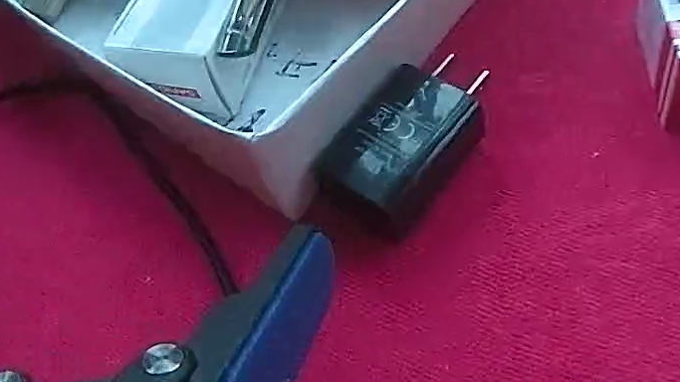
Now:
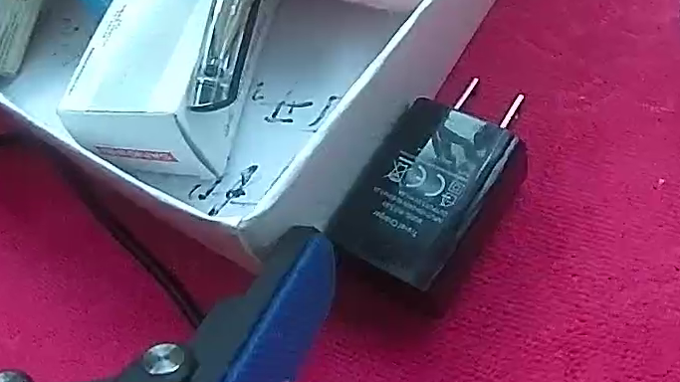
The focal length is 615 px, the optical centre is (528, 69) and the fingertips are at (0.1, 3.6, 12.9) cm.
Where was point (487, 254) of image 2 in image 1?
[443, 194]
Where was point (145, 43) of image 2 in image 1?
out of view
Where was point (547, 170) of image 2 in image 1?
[501, 132]
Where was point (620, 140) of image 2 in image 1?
[566, 116]
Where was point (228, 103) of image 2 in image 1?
[249, 54]
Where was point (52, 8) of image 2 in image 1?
out of view
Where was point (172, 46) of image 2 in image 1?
[207, 2]
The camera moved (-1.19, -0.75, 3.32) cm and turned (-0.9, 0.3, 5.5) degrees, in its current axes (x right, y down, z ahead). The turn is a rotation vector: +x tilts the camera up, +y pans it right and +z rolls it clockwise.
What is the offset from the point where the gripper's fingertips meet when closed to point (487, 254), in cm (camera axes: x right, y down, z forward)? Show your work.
Same point in image 1: (443, 194)
Lens distortion: small
With the camera's turn undone = (443, 194) rotated by (0.9, -0.3, -5.5) degrees = (452, 192)
Parallax in y = 192 − 254 = -62 px
Pixels from centre = 192 − 69 = 123 px
Depth = (focal length × move down − pixels from centre × move ahead) / parallax = (615 × (-0.75) − 123 × 3.32) / (-62) = (-461.25 − 408.36) / (-62) = -869.61 / (-62) = 14.0 cm
Right of the camera ≈ -1.0 cm
Down from the camera ≈ 4.4 cm
From the fingertips = (right, down, depth) − fingertips = (-1.0, 4.4, 14.0) − (0.1, 3.6, 12.9) = (-1.1, 0.8, 1.1) cm
Between the fingers? maybe
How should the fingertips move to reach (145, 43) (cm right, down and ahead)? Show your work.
Same point in image 1: out of view, so can't triangulate
Depth ≈ 14.2 cm
Right of the camera ≈ -10.3 cm
Down from the camera ≈ -0.7 cm
From the fingertips = (right, down, depth) − fingertips = (-10.3, -0.7, 14.2) − (0.1, 3.6, 12.9) = (-10.4, -4.3, 1.3) cm
Between the fingers? no
